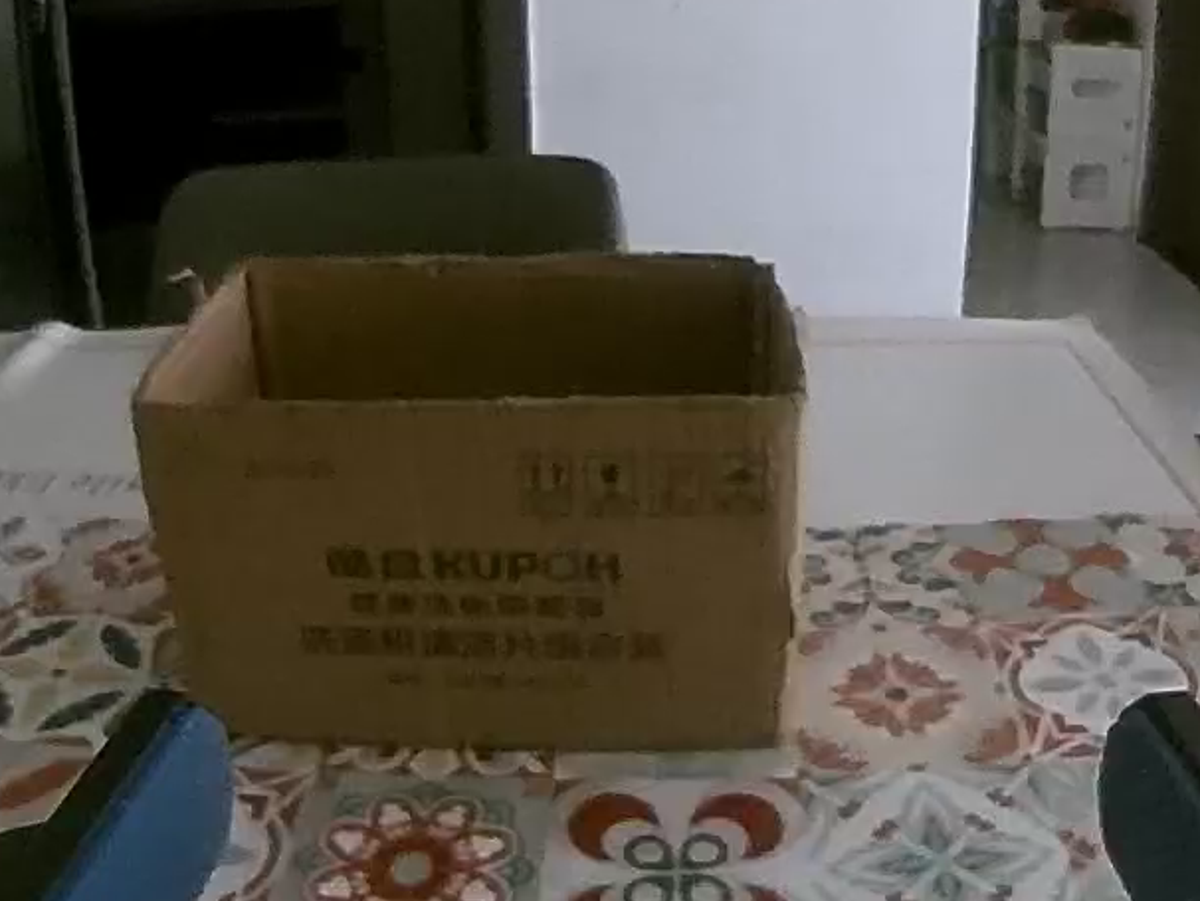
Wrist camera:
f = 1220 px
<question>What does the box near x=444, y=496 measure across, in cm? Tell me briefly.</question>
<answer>The width of the box near x=444, y=496 is 22.6 centimeters.</answer>
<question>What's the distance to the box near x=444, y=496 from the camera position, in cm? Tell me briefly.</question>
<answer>The camera sees the box near x=444, y=496 at a depth of 39.9 centimeters.</answer>
